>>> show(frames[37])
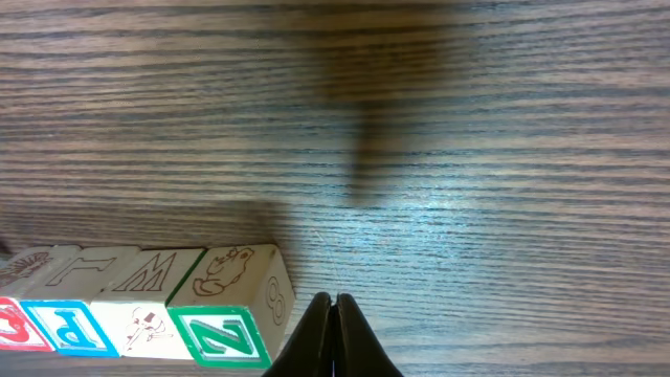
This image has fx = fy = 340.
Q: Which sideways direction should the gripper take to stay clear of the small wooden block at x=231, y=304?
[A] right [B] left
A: [A] right
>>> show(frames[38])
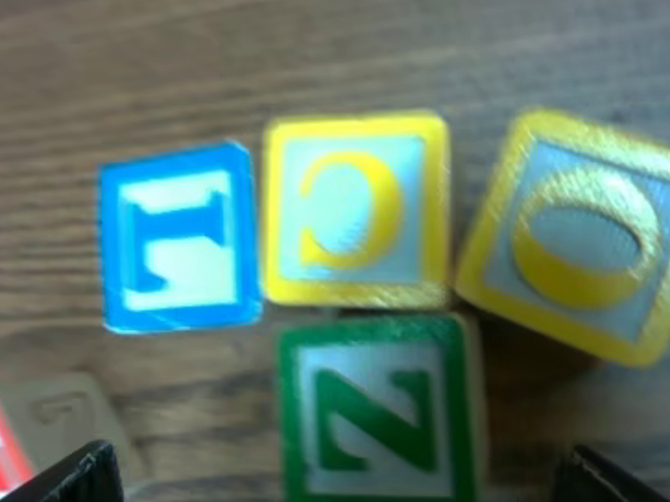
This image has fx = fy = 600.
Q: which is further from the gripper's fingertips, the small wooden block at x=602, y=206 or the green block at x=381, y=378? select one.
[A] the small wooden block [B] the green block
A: [A] the small wooden block
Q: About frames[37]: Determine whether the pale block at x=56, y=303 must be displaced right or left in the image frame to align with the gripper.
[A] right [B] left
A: [A] right
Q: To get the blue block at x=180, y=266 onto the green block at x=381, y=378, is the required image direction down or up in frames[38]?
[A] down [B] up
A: [A] down
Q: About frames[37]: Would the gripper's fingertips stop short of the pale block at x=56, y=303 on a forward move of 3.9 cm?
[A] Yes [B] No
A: [B] No
